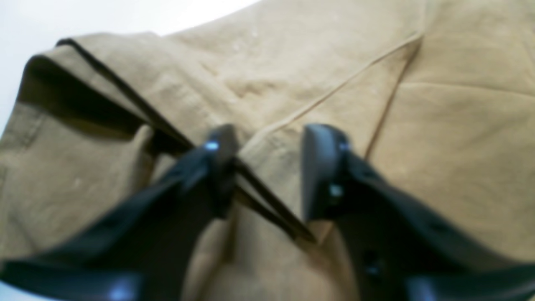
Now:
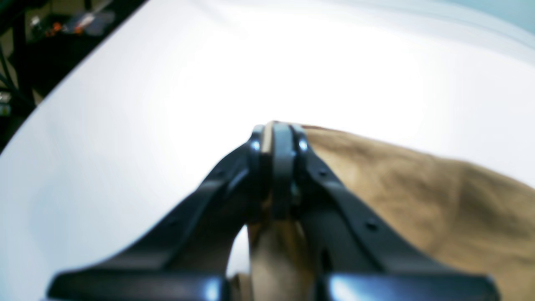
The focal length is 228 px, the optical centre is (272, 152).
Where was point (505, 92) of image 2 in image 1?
out of view
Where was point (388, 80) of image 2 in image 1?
out of view
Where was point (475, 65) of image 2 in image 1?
out of view
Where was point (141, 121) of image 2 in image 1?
out of view
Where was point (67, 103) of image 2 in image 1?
out of view
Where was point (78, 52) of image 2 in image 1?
out of view
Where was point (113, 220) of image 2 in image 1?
out of view
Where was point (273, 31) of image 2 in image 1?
out of view
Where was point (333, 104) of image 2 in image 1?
out of view
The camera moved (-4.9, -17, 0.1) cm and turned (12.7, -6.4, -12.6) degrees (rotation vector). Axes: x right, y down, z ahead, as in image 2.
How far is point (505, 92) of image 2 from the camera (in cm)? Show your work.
Match in image 1: out of view, so can't triangulate
Depth by eye: about 29.7 cm
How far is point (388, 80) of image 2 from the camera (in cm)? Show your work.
Match in image 1: out of view, so can't triangulate
Depth by eye: about 30.9 cm
